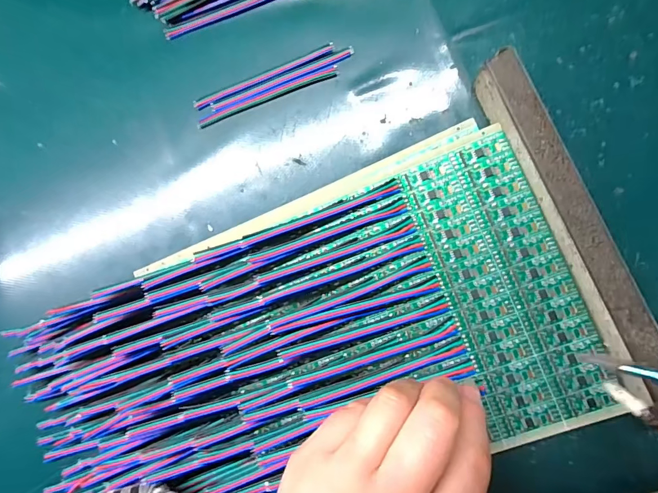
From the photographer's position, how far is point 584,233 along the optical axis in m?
0.193

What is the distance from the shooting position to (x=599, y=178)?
0.726ft

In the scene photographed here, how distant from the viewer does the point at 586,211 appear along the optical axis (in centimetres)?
19.3

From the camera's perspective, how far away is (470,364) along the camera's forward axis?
21.1 centimetres

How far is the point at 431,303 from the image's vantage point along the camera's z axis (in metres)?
0.215

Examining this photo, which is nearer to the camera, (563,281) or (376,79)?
(563,281)

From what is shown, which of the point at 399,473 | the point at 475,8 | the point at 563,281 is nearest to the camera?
the point at 399,473

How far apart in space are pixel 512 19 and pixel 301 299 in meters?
0.209

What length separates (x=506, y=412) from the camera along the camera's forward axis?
0.207 m

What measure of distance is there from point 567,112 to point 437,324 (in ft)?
0.474

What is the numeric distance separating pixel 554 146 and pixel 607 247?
56mm

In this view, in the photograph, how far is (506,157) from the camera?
214 mm

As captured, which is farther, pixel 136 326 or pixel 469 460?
pixel 136 326

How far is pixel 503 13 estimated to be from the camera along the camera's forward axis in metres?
0.233

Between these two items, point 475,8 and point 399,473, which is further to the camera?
point 475,8

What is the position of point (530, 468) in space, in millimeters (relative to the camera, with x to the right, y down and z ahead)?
(111, 123, 214)

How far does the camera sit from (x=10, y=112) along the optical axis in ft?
1.124

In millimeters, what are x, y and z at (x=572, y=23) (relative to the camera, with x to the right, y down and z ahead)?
(143, -132, 229)

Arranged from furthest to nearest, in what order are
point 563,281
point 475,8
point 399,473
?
point 475,8, point 563,281, point 399,473

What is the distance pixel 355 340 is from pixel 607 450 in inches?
5.75

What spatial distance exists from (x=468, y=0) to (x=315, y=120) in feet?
0.386

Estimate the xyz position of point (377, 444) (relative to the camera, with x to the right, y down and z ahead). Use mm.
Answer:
(20, 80, 154)

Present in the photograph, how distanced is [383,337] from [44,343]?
21.6 centimetres
